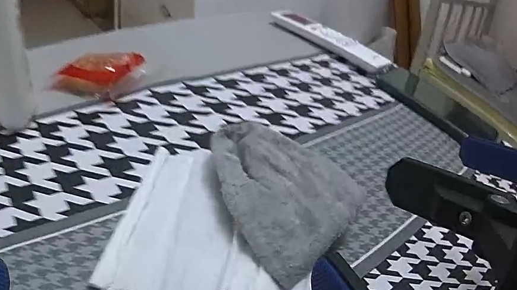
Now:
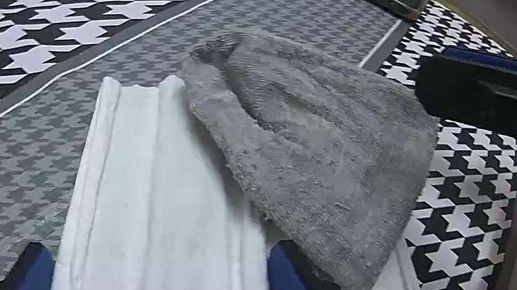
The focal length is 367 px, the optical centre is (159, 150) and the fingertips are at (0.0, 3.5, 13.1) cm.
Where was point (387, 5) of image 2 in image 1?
[461, 140]
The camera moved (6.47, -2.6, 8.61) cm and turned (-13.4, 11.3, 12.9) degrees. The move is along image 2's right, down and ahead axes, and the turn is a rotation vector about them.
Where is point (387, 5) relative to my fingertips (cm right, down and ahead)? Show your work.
Same point in image 1: (461, 140)
Lens distortion: too large to triangulate
Depth by eye ≈ 23.3 cm
Right of the camera ≈ 18.1 cm
Down from the camera ≈ -11.5 cm
Offset = (right, down, depth) - fingertips = (18.1, -11.5, 23.3) - (0.0, 3.5, 13.1) = (18.1, -15.0, 10.2) cm
Between the fingers? no
